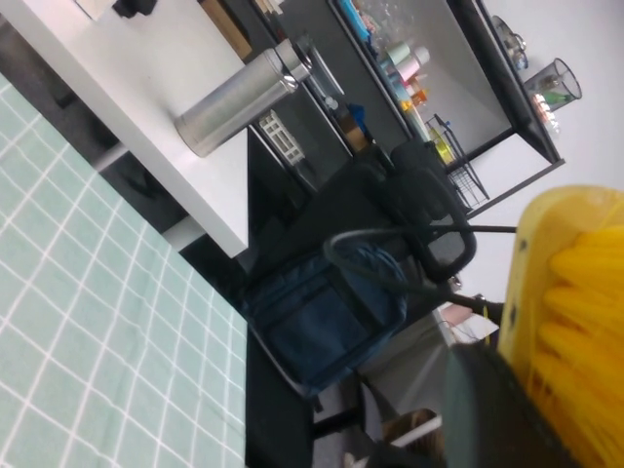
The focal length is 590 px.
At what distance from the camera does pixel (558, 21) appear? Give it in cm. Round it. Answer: ~230 centimeters
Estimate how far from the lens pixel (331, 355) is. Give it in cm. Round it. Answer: ~135 centimeters
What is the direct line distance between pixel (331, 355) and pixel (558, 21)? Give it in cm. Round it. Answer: ~173 centimeters
